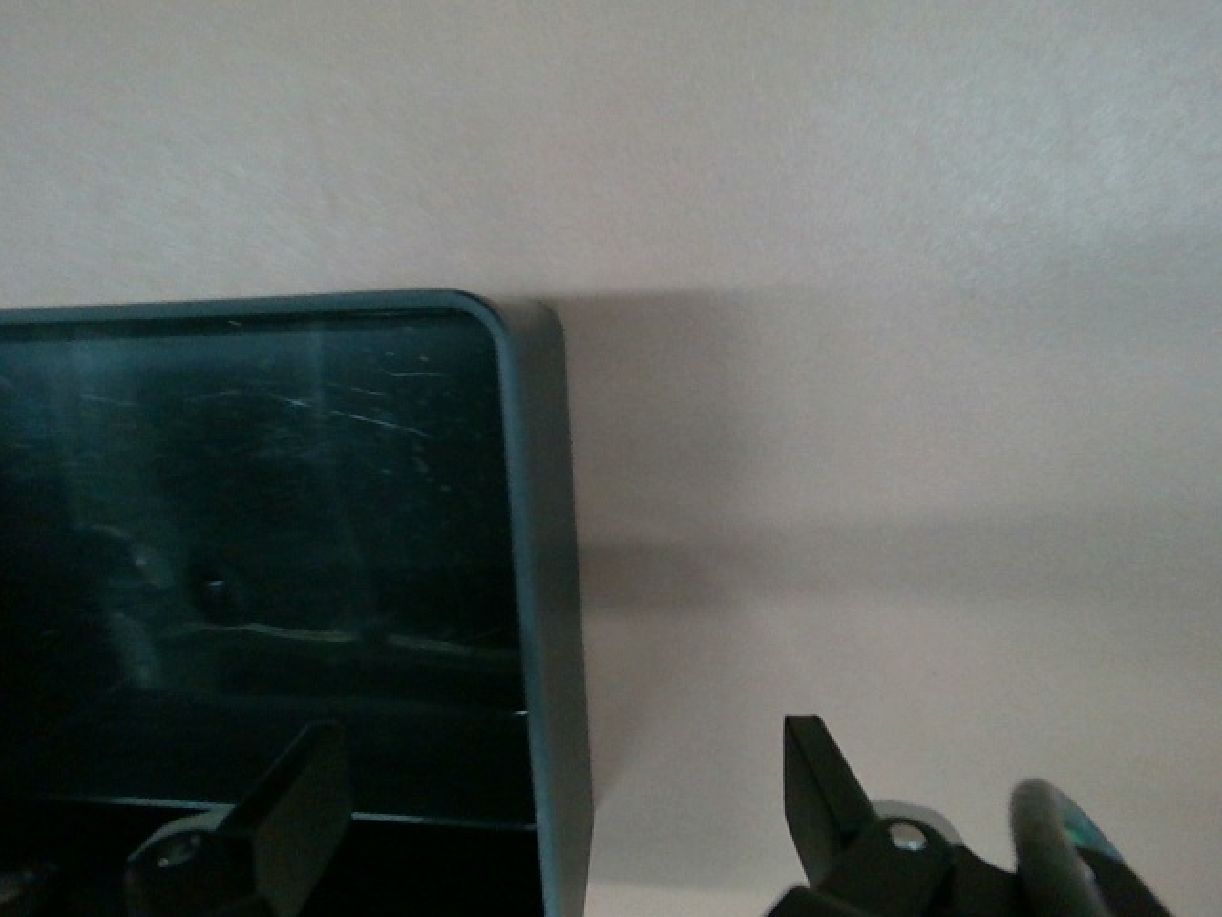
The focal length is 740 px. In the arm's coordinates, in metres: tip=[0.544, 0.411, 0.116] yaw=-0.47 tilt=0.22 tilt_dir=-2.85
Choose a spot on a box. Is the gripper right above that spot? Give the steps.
Box: at (287, 514)
Going straight down, the gripper lands at: (633, 540)
Gap right in the picture ≈ -0.133 m
Gap up in the picture ≈ 0.008 m
Picture right, in the arm's axes = (cos(yaw), sin(yaw)) = (cos(-0.47), sin(-0.47)) = (0.892, -0.453)
Picture up, in the arm's axes = (-sin(yaw), cos(yaw)) = (0.453, 0.892)
Move = gap right × picture right + gap up × picture up = -0.133 × (0.892, -0.453) + 0.008 × (0.453, 0.892) = (-0.115, 0.067) m
New position = tip + move = (0.544, 0.411) + (-0.115, 0.067) = (0.429, 0.478) m
Length of the move = √((-0.115)² + 0.067²) = 0.133 m
Lined up (within 0.02 m)? 0.133 ≥ 0.02, so no
